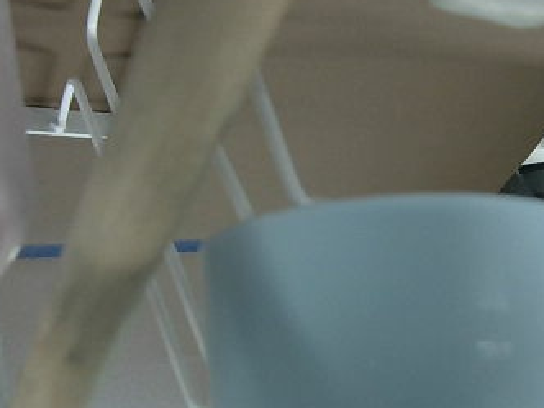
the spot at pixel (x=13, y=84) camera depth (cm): 12.8
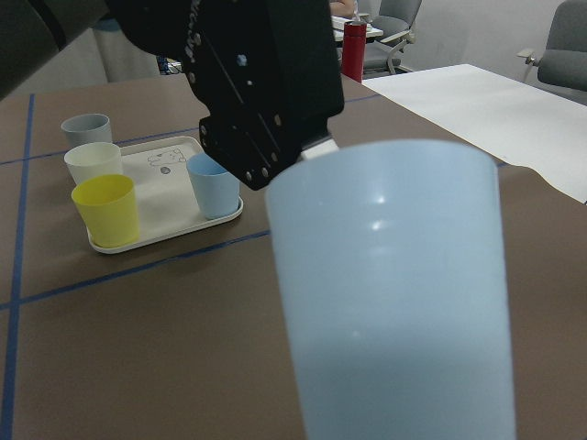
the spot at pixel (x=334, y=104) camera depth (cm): 17.2
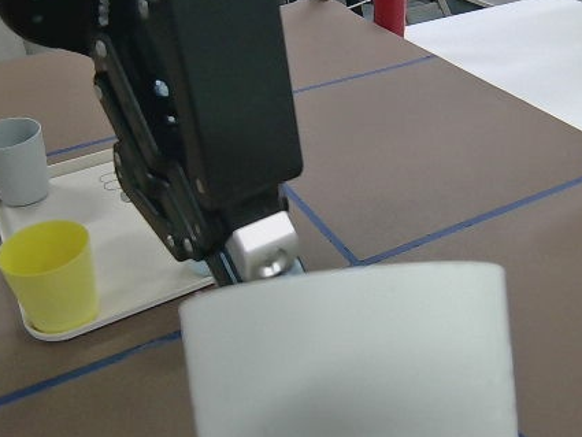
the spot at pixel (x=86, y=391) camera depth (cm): 52.8
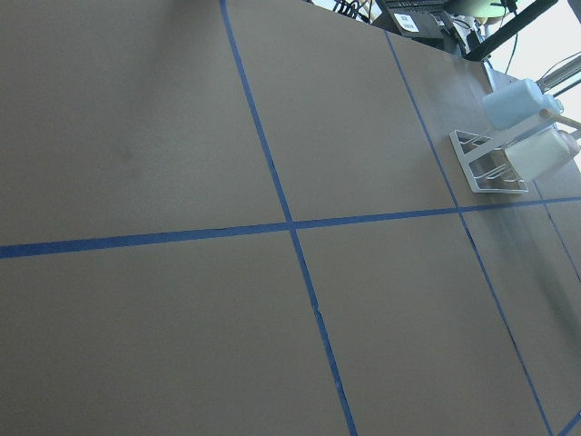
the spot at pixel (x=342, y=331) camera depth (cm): 48.7
